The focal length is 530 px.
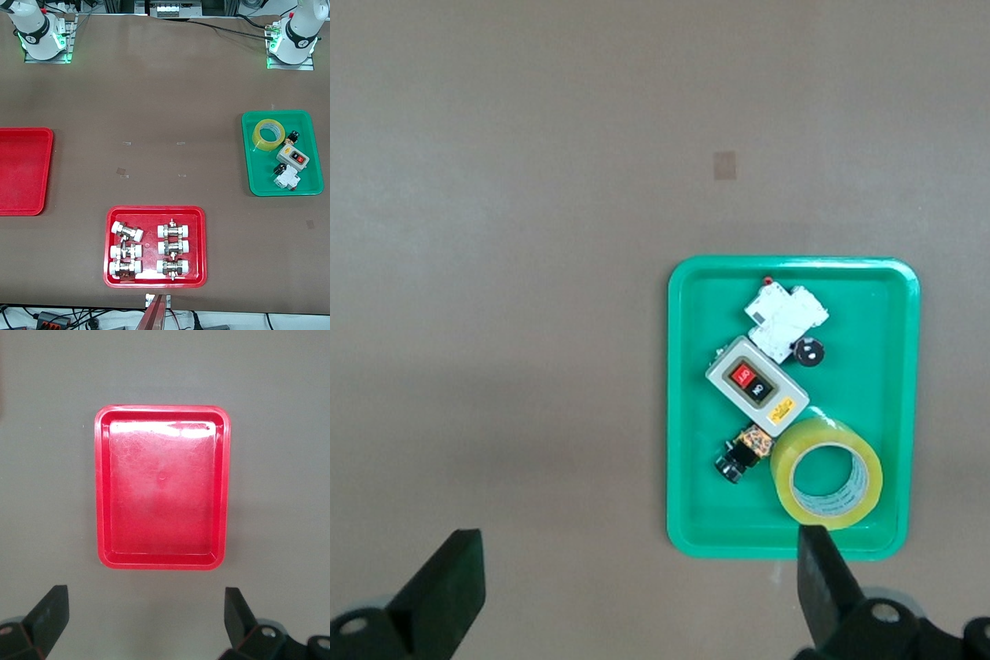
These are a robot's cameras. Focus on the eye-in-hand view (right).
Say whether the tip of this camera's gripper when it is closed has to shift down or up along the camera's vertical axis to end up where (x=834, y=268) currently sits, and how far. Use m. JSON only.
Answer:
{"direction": "up", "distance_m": 0.129}

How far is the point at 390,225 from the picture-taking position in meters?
0.60

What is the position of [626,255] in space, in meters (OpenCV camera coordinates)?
(-0.037, -0.082, 0.589)

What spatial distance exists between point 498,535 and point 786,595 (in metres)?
0.35

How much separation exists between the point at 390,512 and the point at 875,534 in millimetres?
564

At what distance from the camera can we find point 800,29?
556 mm

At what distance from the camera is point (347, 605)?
64.9 centimetres

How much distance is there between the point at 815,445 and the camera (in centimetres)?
54.2

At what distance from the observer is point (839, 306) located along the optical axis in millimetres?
575

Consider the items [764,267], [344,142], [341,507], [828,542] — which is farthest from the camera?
[341,507]

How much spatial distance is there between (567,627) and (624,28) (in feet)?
2.25

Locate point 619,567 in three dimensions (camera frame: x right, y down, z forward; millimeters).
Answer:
(-47, 279, 622)

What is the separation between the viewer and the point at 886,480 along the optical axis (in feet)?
1.90

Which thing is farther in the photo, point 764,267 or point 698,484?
point 698,484

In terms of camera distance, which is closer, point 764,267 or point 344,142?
point 764,267

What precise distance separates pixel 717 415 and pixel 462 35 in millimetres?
498

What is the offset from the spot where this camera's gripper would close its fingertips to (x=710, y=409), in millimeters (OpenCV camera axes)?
(62, 25, 432)

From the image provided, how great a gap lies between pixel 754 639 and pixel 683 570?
11.9 centimetres

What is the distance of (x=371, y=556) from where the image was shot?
0.64 m

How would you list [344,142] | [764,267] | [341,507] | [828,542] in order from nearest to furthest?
[828,542], [764,267], [344,142], [341,507]

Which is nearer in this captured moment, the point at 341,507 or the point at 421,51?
the point at 421,51

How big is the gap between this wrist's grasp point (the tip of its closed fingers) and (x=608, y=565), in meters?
0.51

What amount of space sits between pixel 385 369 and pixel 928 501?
0.64 metres

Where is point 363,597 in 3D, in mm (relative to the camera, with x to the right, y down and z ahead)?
(-358, 324, 647)

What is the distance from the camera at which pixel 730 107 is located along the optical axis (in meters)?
0.57

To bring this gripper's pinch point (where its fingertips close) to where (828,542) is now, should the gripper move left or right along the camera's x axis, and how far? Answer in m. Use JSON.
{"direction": "right", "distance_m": 0.048}

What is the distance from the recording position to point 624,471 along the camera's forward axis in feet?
2.01
